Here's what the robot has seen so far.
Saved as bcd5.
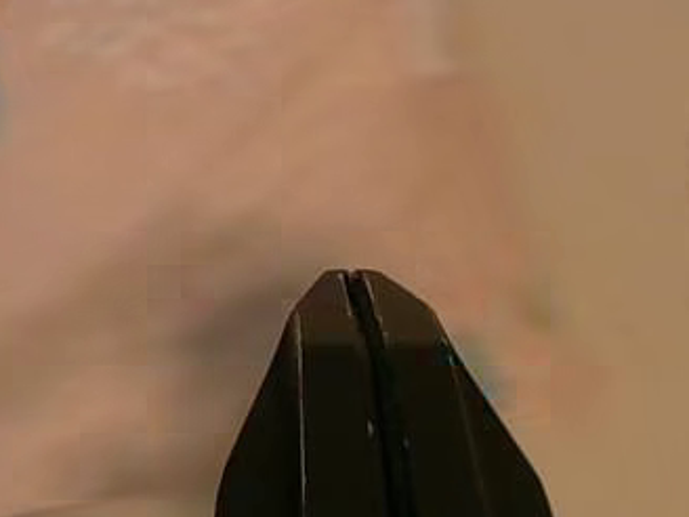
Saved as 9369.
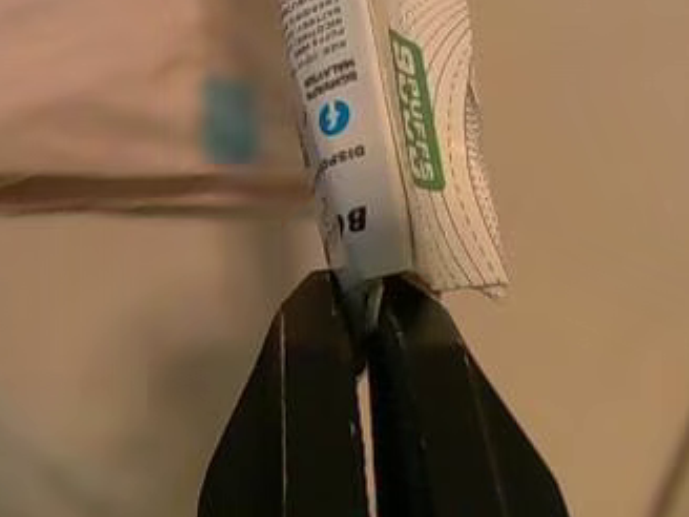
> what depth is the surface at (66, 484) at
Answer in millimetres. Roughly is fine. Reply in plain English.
The range from the camera to the surface at (66, 484) is 379 millimetres.
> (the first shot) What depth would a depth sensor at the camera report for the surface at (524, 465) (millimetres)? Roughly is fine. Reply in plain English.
The surface at (524, 465) appears at a camera distance of 79 millimetres.
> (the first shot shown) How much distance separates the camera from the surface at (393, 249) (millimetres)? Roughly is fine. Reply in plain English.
Measured from the camera, the surface at (393, 249) is 275 millimetres away.
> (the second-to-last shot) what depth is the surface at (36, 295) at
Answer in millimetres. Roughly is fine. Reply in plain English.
The surface at (36, 295) sits 254 millimetres from the camera.
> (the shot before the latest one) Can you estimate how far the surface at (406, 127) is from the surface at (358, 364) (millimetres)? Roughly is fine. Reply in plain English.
As the crow flies, the surface at (358, 364) to the surface at (406, 127) is 206 millimetres.
